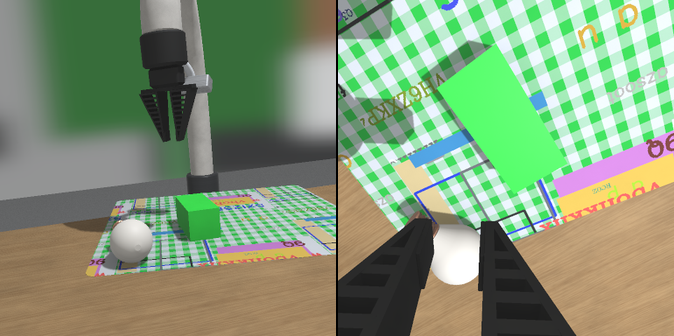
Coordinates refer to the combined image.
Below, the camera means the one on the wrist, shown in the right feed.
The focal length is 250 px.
What's the camera's distance to the spot at column 401, row 199? No need to be exact. Use a full sentence.
Answer: The camera is separated from the spot at column 401, row 199 by 260 mm.
Camera-wise, the spot at column 420, row 309 or the bulb at pixel column 453, row 252, which is closer? Use a full sentence.
Answer: Between the spot at column 420, row 309 and the bulb at pixel column 453, row 252, the one closer to the camera is the bulb at pixel column 453, row 252.
So which is further, the spot at column 572, row 327 or the spot at column 503, row 177? Use a full sentence.
Answer: When the spot at column 572, row 327 and the spot at column 503, row 177 are compared by camera distance, the farther is the spot at column 572, row 327.
Is the block at pixel column 502, row 120 out past 300 mm from the camera? Reply YES or NO.
Answer: NO
What's the depth of the spot at column 651, row 65 in this frame? No need to be exact. Use a full sentence.
Answer: The spot at column 651, row 65 appears at a camera distance of 221 mm.
How far back from the lens is the spot at column 672, row 35? No need to be exact. Use a full sentence.
Answer: The distance between the lens and the spot at column 672, row 35 is 212 mm.
